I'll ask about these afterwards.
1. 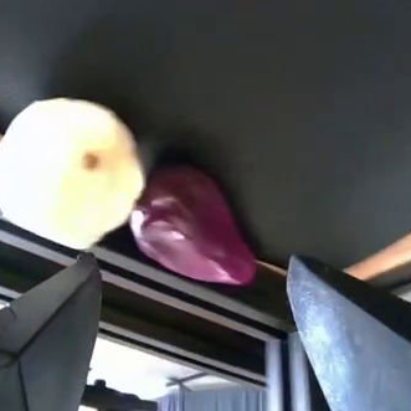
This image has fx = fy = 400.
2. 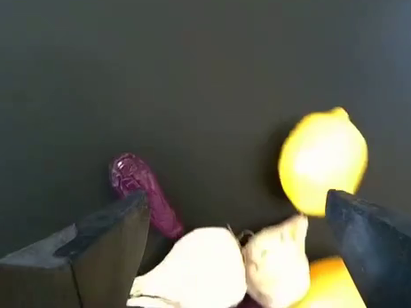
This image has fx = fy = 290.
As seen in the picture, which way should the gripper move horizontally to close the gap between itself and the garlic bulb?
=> Right.
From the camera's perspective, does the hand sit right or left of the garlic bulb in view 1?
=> Right.
